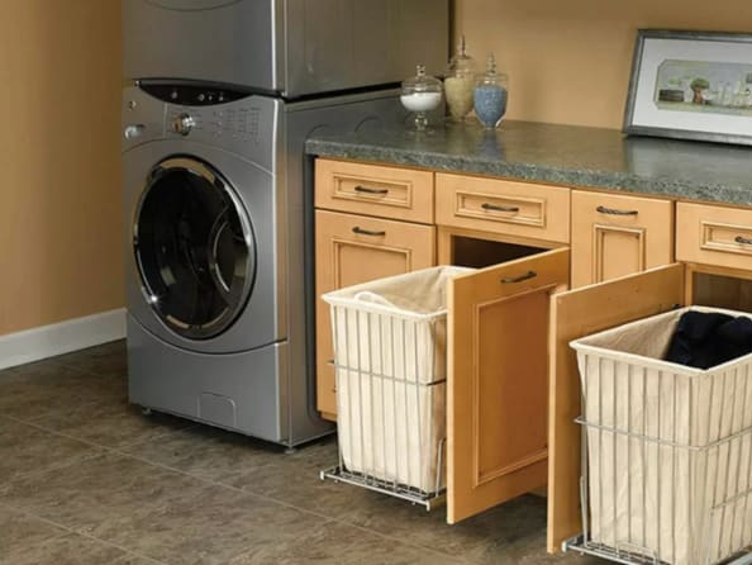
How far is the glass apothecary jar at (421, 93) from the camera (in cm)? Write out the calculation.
Opposite edges: (421, 64), (419, 129)
Physical size ≈ 17.0 cm
Size in pixels = √((421 - 419)² + (129 - 64)²) = 65 px
Focal length ≈ 1550 px
Distance from the camera = focal length · physical size / size in pixels = 1550 · 17.0 / 65 = 405.4 cm
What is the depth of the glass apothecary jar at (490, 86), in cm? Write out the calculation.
Opposite edges: (491, 53), (491, 128)
Physical size ≈ 19.7 cm
Size in pixels = 128 - 53 = 75 px
Distance from the camera = focal length · physical size / size in pixels = 1550 · 19.7 / 75 = 407.1 cm
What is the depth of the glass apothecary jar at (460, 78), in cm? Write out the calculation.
Opposite edges: (463, 35), (452, 118)
Physical size ≈ 22.7 cm
Size in pixels = √((463 - 452)² + (118 - 35)²) = 84 px
Distance from the camera = focal length · physical size / size in pixels = 1550 · 22.7 / 84 = 418.9 cm
